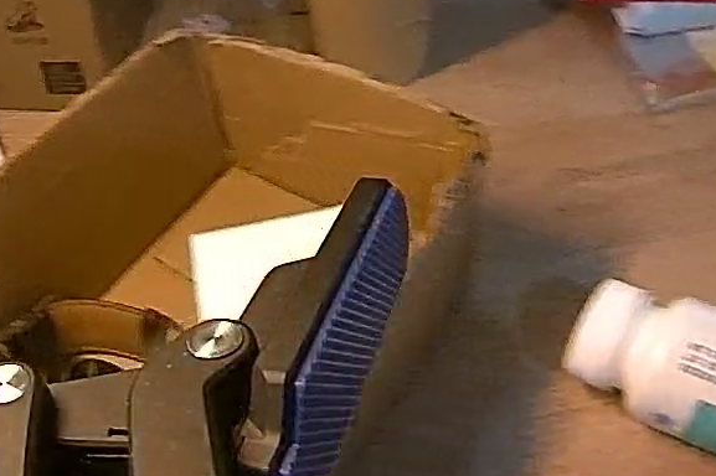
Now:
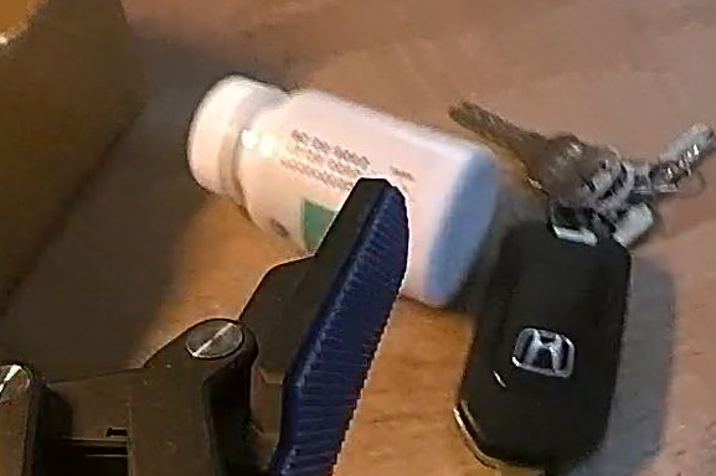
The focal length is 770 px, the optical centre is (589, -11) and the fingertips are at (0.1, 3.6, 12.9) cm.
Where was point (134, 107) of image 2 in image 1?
[467, 281]
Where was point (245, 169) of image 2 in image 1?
[632, 369]
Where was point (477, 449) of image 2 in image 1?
out of view
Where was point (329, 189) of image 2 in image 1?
out of view
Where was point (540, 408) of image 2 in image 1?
out of view
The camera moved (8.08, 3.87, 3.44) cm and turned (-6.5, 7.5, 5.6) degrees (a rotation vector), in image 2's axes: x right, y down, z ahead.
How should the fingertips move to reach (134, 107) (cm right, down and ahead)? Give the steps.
In image 1: (467, 281)
Lens distortion: too large to triangulate
Depth ≈ 21.4 cm
Right of the camera ≈ -14.6 cm
Down from the camera ≈ 3.8 cm
Offset = (right, down, depth) - fingertips = (-14.6, 3.8, 21.4) - (0.1, 3.6, 12.9) = (-14.7, 0.2, 8.5) cm
Would the fingertips close on that exact spot? no
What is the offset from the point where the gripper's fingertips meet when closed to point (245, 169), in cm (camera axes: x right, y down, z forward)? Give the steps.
In image 1: (632, 369)
Lens distortion: too large to triangulate
Depth ≈ 17.5 cm
Right of the camera ≈ -8.6 cm
Down from the camera ≈ 4.5 cm
Offset = (right, down, depth) - fingertips = (-8.6, 4.5, 17.5) - (0.1, 3.6, 12.9) = (-8.7, 0.9, 4.6) cm
Would the fingertips close on that exact spot? no
